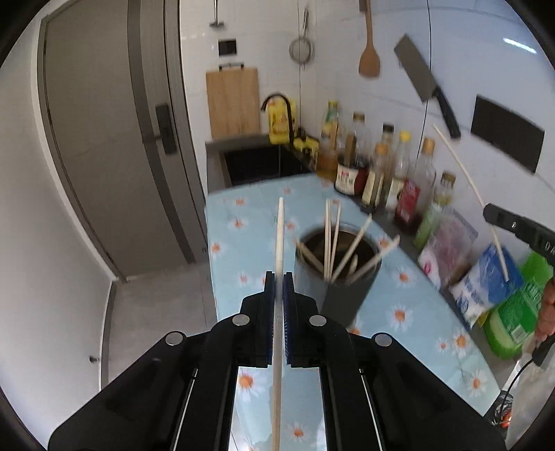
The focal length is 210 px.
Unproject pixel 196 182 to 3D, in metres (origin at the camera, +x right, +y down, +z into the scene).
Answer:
(-0.468, -0.251, 1.161)

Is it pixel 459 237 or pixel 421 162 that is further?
pixel 421 162

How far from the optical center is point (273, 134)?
3.450 ft

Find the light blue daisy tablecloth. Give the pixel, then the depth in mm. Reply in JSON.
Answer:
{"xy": [409, 312], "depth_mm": 328}

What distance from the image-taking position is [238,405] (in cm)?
22.8

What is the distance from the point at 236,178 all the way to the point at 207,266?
0.794 metres

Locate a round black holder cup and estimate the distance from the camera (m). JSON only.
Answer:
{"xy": [347, 288], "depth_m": 0.213}

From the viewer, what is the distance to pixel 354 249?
28.1 centimetres

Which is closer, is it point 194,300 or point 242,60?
point 242,60

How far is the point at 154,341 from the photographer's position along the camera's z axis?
3.480 ft

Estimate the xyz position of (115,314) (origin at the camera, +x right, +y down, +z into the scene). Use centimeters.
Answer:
(-121.8, 67.0, 116.8)

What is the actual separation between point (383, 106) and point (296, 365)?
67.3cm

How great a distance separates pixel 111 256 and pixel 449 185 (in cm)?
186.0

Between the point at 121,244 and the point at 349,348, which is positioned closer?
the point at 349,348

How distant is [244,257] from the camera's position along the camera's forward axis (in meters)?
0.463

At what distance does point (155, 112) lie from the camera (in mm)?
846

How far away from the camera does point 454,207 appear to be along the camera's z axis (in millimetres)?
374

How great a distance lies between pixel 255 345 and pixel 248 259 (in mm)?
393

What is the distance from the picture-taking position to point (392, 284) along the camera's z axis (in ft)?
1.262
